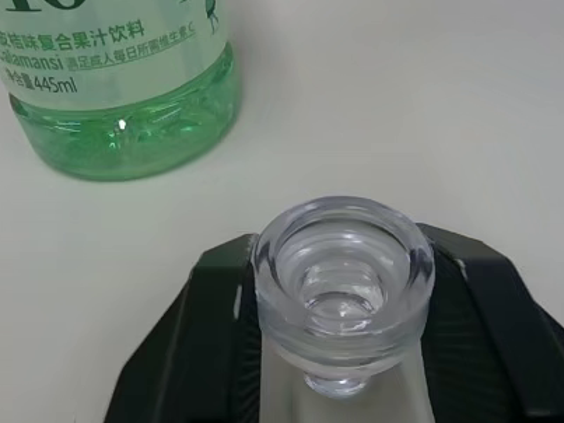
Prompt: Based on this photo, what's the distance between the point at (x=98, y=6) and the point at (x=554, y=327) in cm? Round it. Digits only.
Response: 11

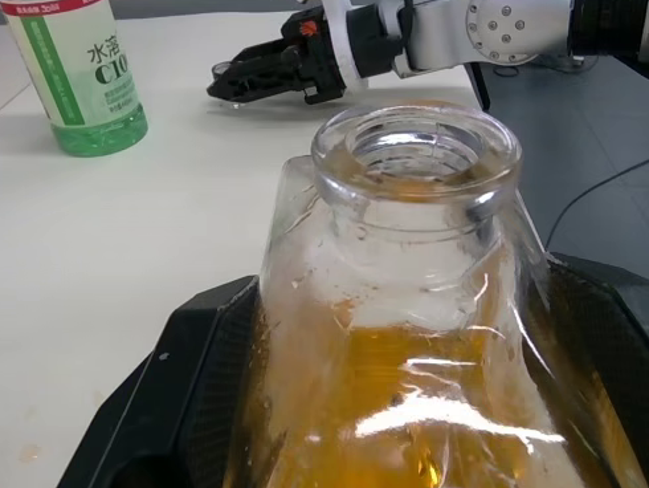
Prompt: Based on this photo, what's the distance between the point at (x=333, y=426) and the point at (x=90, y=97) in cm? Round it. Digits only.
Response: 34

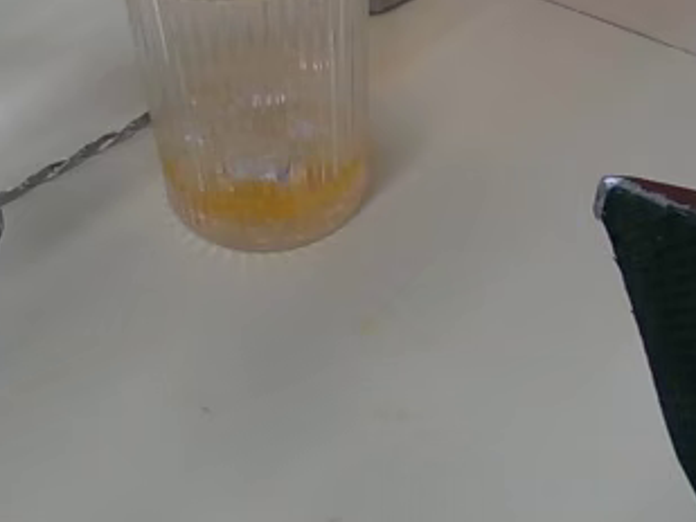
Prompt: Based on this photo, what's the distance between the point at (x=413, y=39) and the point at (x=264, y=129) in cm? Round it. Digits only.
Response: 13

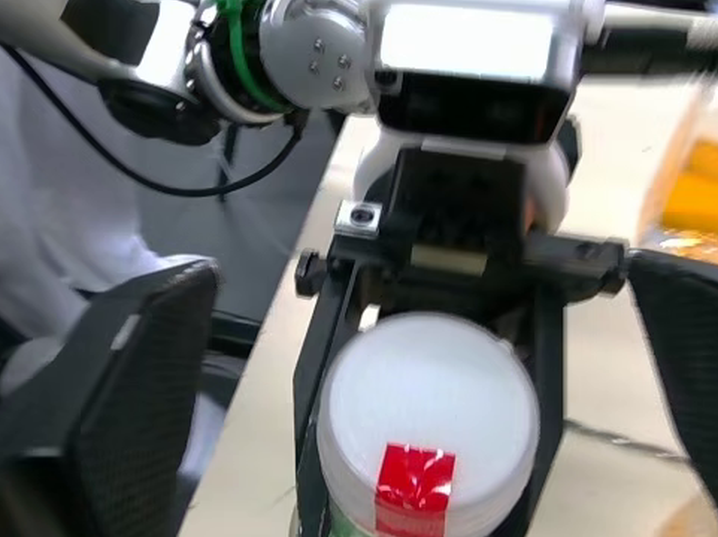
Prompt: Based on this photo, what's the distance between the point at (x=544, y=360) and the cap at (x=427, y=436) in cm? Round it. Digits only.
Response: 5

